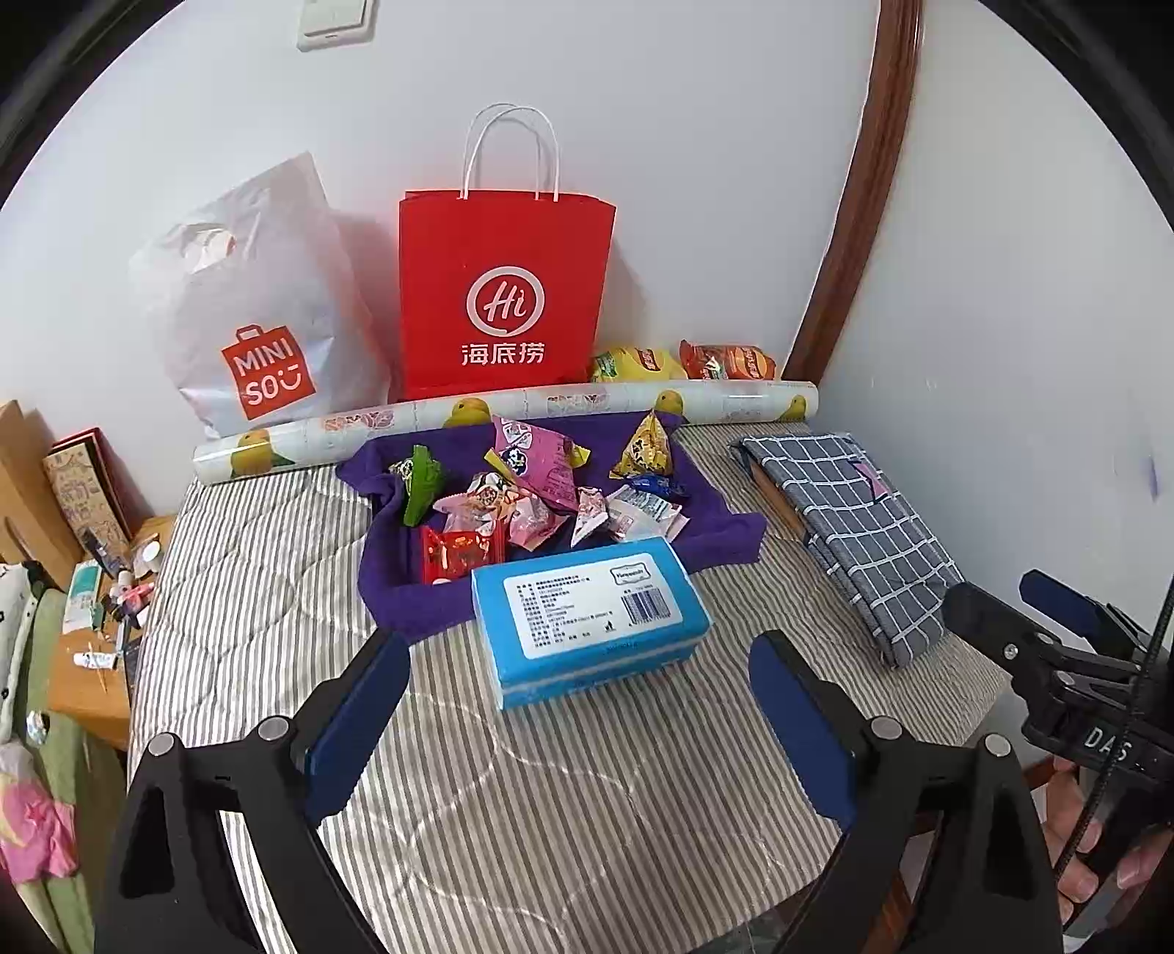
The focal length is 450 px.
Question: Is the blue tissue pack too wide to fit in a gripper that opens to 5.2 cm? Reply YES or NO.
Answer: YES

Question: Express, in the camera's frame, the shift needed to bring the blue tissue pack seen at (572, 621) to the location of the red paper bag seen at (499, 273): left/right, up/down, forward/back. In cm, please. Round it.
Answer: 8 cm left, 32 cm up and 13 cm forward

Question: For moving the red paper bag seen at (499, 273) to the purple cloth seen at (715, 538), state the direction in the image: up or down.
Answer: down

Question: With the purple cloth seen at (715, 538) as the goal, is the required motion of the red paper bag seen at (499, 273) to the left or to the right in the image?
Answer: right

